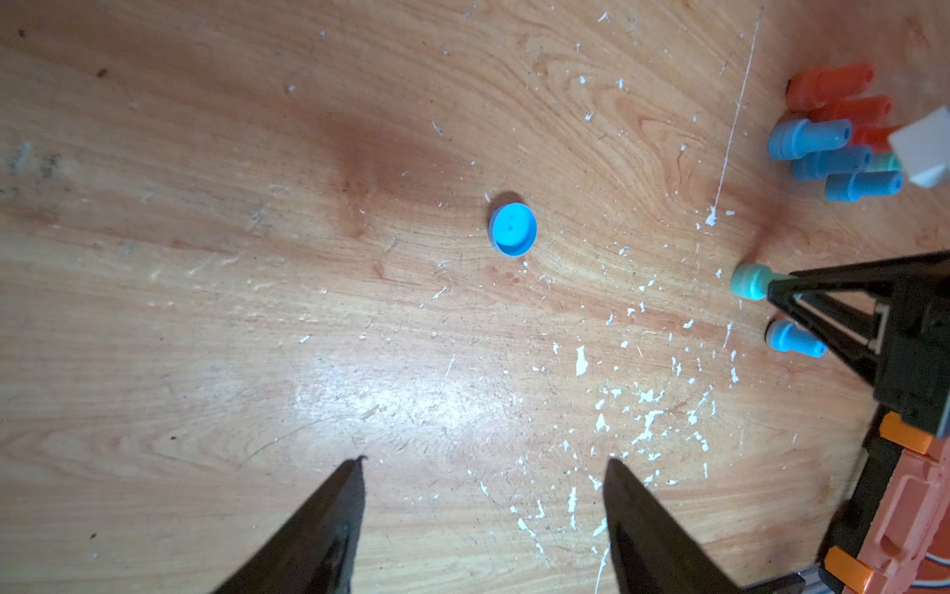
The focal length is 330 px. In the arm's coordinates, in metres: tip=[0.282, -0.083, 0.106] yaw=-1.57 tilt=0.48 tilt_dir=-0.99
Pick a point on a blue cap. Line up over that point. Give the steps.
Blue cap: at (512, 227)
Spot straight below the gripper: (411, 354)
Error right in the picture ~ 0.057 m
Error up in the picture ~ 0.061 m
Picture right, in the arm's axes = (cos(yaw), sin(yaw)) = (cos(-1.57), sin(-1.57)) = (0.001, -1.000)
Picture up, in the arm's axes = (-sin(yaw), cos(yaw)) = (1.000, 0.001)
Move = error right * picture right + error up * picture up = 0.057 * (0.001, -1.000) + 0.061 * (1.000, 0.001) = (0.061, -0.057) m
New position = tip + move = (0.282, -0.083) + (0.061, -0.057) = (0.343, -0.140) m
Distance to move = sqrt(0.061**2 + (-0.057)**2) = 0.083 m
Lined up to begin with (within 0.02 m)? 0.083 >= 0.02, so no
